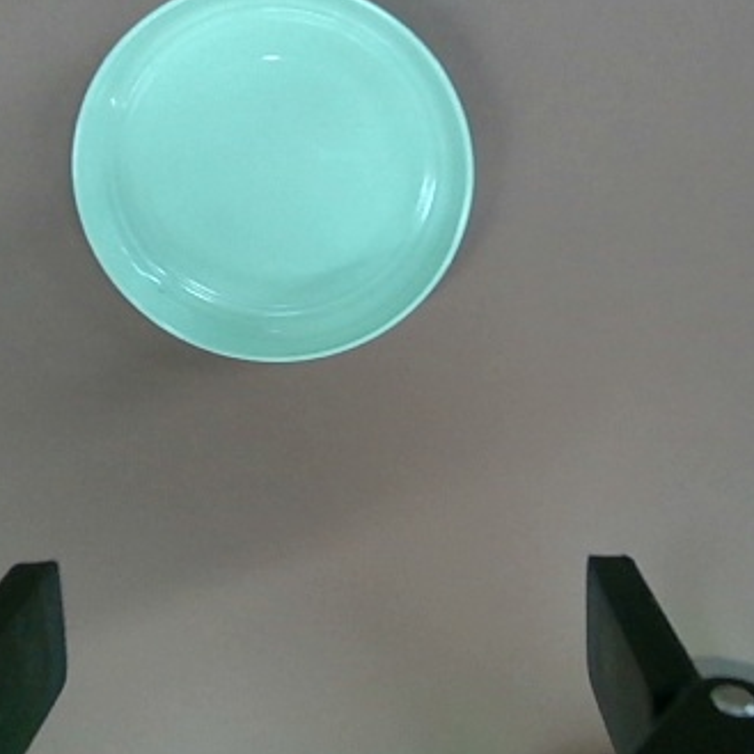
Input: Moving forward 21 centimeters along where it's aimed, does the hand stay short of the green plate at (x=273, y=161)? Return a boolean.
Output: True
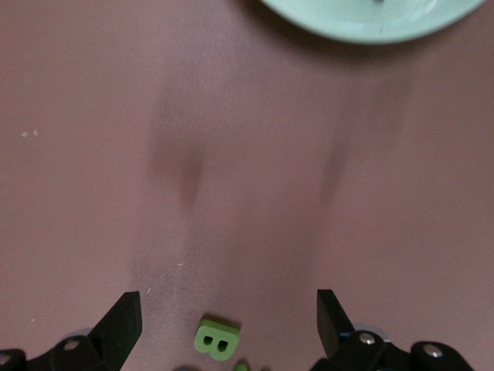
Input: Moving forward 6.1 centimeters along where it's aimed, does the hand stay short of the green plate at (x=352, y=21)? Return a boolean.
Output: False
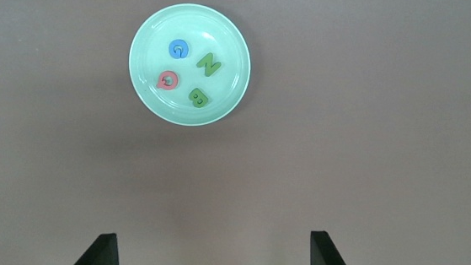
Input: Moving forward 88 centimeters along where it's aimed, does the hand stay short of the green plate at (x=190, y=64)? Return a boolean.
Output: False
